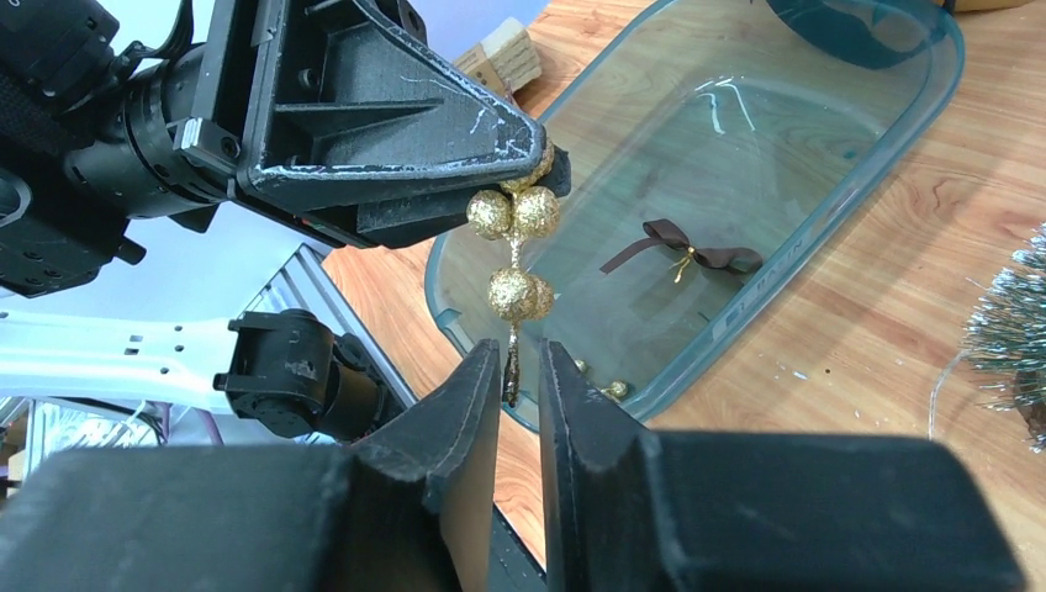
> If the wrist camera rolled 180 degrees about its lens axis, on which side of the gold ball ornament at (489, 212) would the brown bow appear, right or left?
left
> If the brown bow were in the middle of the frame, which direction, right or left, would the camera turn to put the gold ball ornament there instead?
left
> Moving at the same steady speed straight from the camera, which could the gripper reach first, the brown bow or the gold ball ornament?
the gold ball ornament
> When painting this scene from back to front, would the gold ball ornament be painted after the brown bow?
yes
